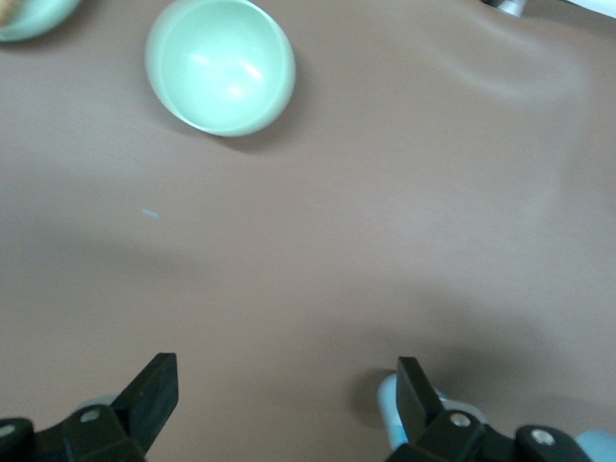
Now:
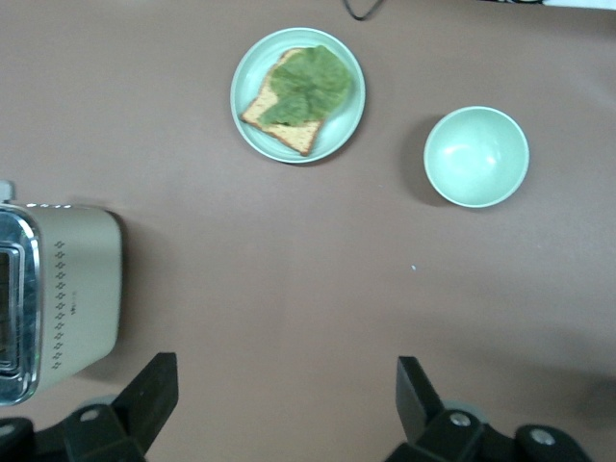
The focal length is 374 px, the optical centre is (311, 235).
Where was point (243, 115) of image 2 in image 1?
out of view
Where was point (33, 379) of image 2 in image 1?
out of view
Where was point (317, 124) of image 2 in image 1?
out of view
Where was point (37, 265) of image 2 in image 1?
out of view
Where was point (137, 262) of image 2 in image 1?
out of view
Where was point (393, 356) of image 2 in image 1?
[113, 330]
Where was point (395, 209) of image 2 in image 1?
[130, 131]
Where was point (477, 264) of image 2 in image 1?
[234, 218]
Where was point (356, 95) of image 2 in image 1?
out of view
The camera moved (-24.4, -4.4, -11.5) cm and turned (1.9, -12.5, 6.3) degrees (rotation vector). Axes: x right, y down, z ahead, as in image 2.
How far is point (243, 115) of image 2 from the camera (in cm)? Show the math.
In image 1: out of view, so can't triangulate
Depth ~ 56.1 cm
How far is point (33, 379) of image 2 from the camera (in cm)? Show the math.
In image 1: out of view, so can't triangulate
Depth ~ 45.9 cm
